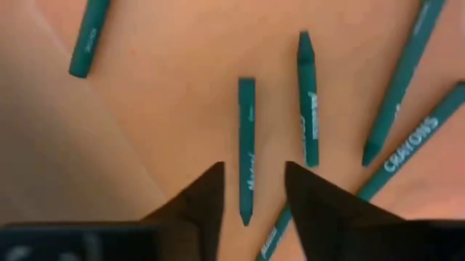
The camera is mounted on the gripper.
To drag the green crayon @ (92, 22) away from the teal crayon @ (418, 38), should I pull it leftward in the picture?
yes
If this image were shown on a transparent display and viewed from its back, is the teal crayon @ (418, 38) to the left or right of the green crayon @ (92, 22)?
left
